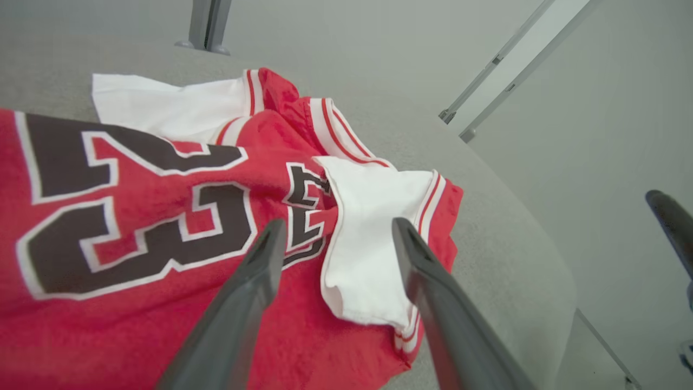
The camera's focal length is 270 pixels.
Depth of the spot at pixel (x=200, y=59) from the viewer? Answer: About 26.4 cm.
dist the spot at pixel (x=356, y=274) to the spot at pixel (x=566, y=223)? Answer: About 109.2 cm.
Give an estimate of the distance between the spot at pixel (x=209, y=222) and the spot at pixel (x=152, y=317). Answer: About 4.3 cm.
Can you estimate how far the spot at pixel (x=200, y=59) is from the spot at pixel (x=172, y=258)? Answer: About 23.4 cm.
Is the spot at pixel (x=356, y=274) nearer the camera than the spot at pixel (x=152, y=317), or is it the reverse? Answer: The spot at pixel (x=152, y=317).
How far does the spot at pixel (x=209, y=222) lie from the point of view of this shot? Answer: About 11.4 cm.
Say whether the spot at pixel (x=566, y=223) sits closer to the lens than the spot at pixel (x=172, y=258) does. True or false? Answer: False.
